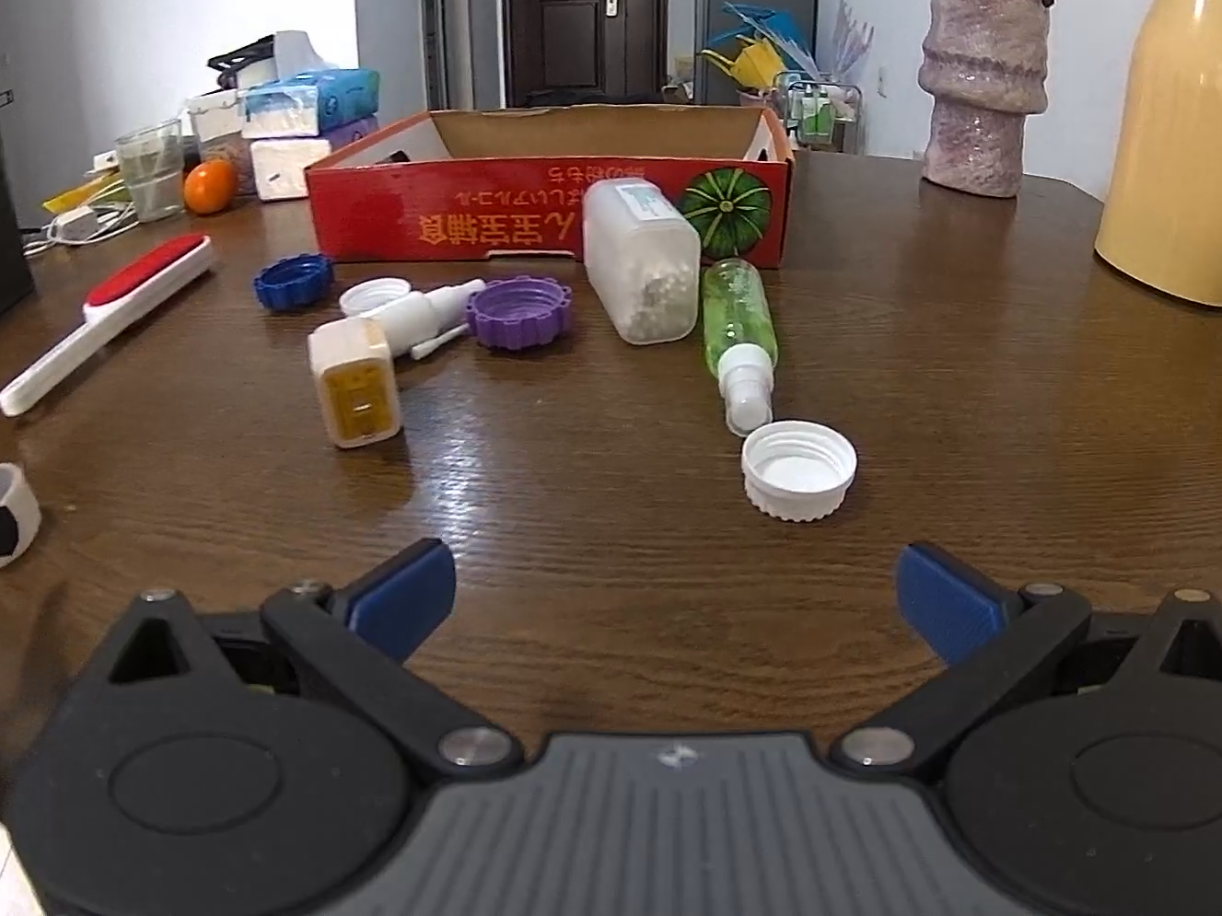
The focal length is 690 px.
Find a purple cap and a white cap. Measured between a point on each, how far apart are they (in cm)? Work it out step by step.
Purple cap: at (519, 314), depth ≈ 33.4 cm
White cap: at (800, 470), depth ≈ 24.2 cm
Gap in the image plane ≈ 13.9 cm
Depth gap = 33.4 - 24.2 = 9.2 cm
Distance = sqrt(gap in the image plane^2 + depth gap^2) = sqrt(13.9^2 + 9.2^2) = 16.7 cm
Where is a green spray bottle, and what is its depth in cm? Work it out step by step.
Position in the image: (739, 332)
Opposite edges: (705, 354), (775, 338)
Apparent size = sqrt((775 - 705)^2 + (354 - 338)^2) = 72 px
Physical size ≈ 3.2 cm
Depth = focal length * physical size / apparent size = 690 * 3.2 / 72 = 30.7 cm
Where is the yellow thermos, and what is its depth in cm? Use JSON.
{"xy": [1199, 116], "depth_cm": 37.0}
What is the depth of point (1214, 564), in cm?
20.6
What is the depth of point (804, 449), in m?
0.249
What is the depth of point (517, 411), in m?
0.293
